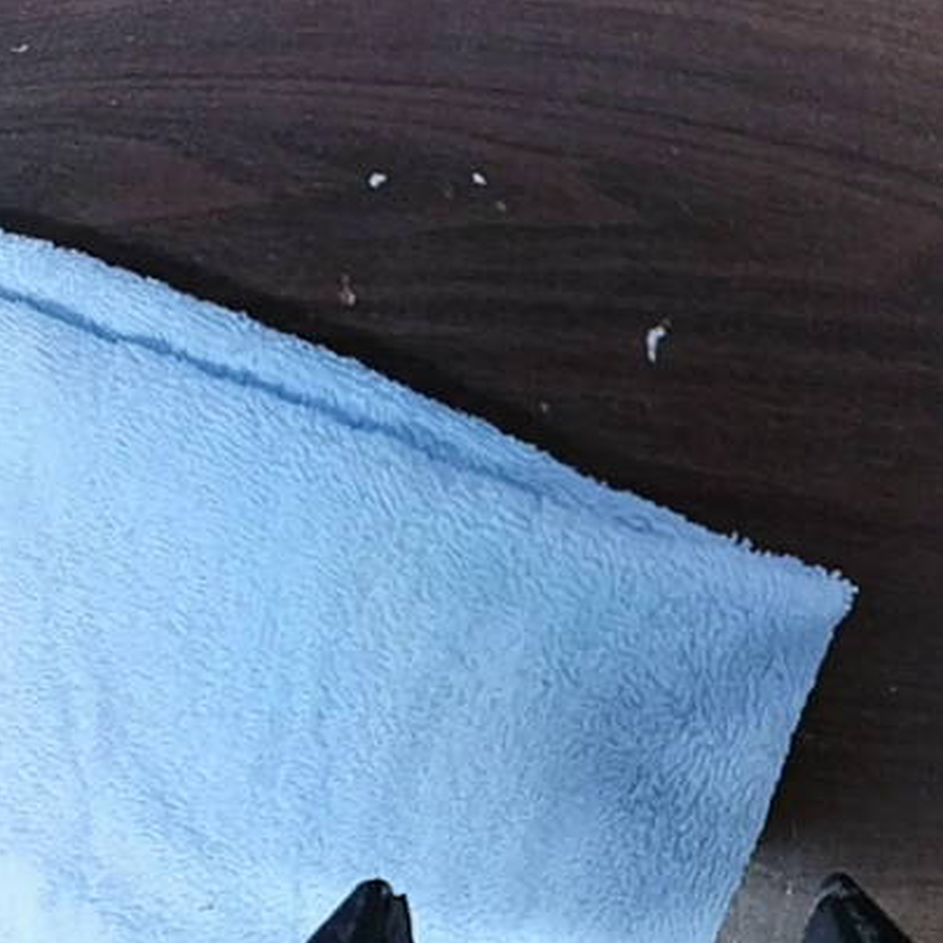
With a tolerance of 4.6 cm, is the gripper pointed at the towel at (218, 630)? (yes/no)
No.
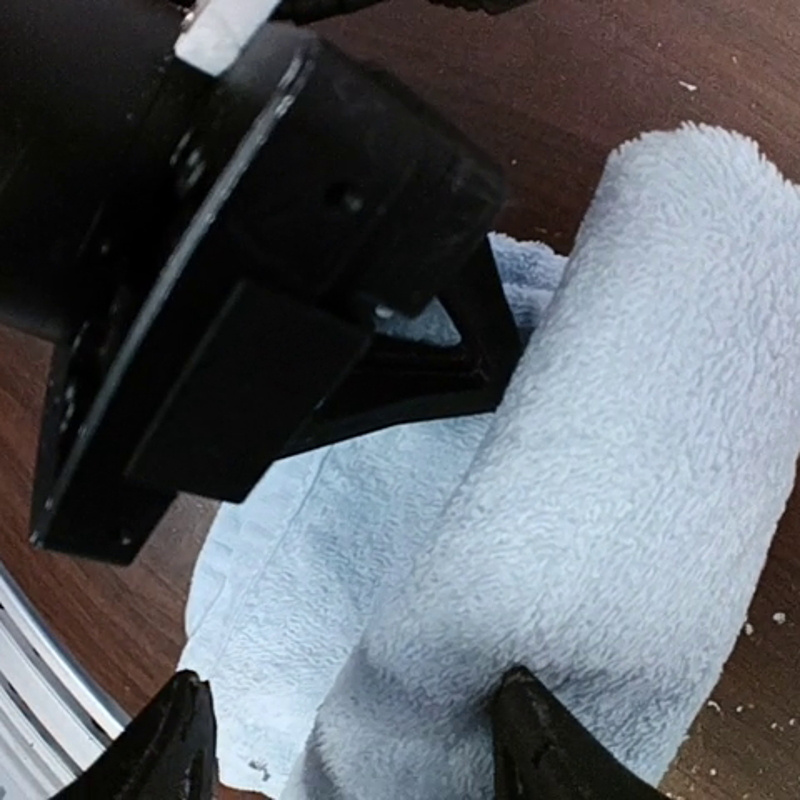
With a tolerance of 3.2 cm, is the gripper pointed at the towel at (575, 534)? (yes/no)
No.
